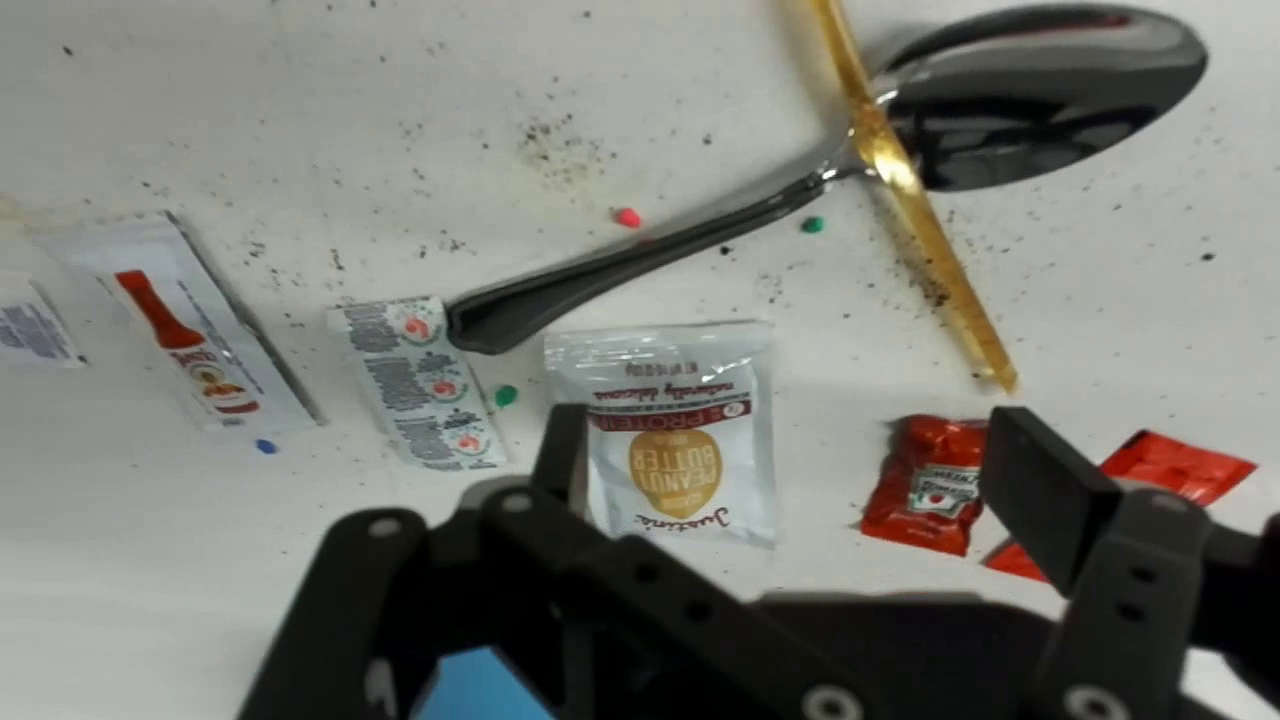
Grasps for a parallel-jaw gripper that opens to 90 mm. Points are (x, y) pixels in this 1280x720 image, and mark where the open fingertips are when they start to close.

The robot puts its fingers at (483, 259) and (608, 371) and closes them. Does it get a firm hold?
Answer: No

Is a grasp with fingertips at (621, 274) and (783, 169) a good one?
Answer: No

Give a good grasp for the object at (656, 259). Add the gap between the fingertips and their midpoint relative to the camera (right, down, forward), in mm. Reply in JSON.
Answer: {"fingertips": [[667, 193], [707, 268]], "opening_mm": 25, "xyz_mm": [11, -35, 194]}

